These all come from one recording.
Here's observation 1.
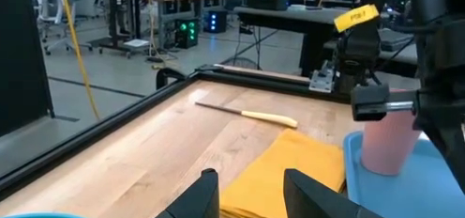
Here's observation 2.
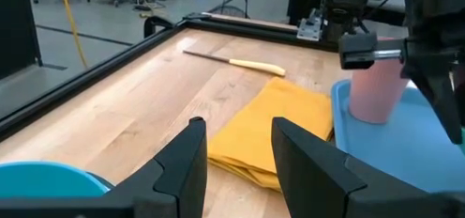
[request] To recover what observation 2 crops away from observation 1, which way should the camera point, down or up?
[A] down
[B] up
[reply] B
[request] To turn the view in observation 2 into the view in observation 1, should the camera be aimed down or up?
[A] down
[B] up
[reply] B
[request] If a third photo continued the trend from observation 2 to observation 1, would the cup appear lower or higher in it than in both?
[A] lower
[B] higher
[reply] A
